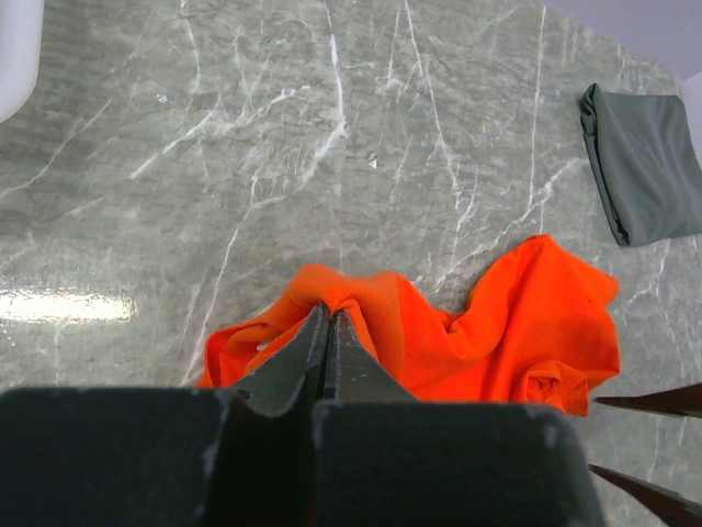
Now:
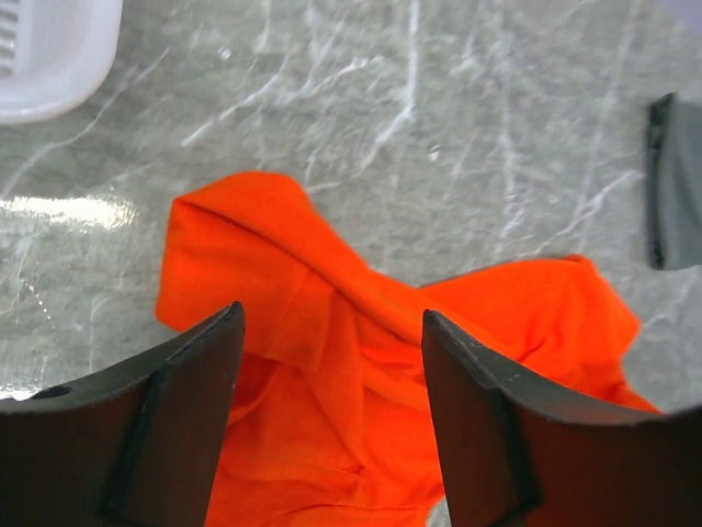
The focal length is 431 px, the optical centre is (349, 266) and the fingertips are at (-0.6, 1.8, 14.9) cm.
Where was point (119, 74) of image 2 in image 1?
[66, 124]
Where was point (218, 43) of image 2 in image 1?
[155, 90]
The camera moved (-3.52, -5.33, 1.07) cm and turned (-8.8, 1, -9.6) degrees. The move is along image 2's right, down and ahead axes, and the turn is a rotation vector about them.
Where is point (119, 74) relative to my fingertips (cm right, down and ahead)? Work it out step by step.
Same point in image 1: (66, 124)
Lens distortion: small
Corrected for the turn = (66, 124) rotated by (8.8, -1, 9.6) degrees = (69, -7)
Disparity in y = -7 − 74 = -81 px
Pixels from centre = -7 − 266 = -273 px
Depth = (focal length × move down − pixels from centre × move ahead) / disparity = (431 × (-5.33) − (-273) × 1.07) / (-81) = (-2297.23 − (-292.11)) / (-81) = -2005.12 / (-81) = 24.8 cm
Right of the camera ≈ -13.5 cm
Down from the camera ≈ -11.2 cm
Offset = (right, down, depth) − fingertips = (-13.5, -11.2, 24.8) − (-0.6, 1.8, 14.9) = (-12.9, -13.0, 9.9) cm
Is that point where the fingertips would close? no
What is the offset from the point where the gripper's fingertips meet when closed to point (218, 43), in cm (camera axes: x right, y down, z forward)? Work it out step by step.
Same point in image 1: (155, 90)
Lens distortion: small
Corrected for the turn = (155, 90) rotated by (8.8, -1, 9.6) degrees = (170, -29)
Disparity in y = -29 − 43 = -72 px
Pixels from centre = -29 − 266 = -295 px
Depth = (focal length × move down − pixels from centre × move ahead) / disparity = (431 × (-5.33) − (-295) × 1.07) / (-72) = (-2297.23 − (-315.65)) / (-72) = -1981.58 / (-72) = 27.5 cm
Right of the camera ≈ -8.4 cm
Down from the camera ≈ -14.4 cm
Offset = (right, down, depth) − fingertips = (-8.4, -14.4, 27.5) − (-0.6, 1.8, 14.9) = (-7.8, -16.2, 12.6) cm
Is that point where the fingertips would close? no
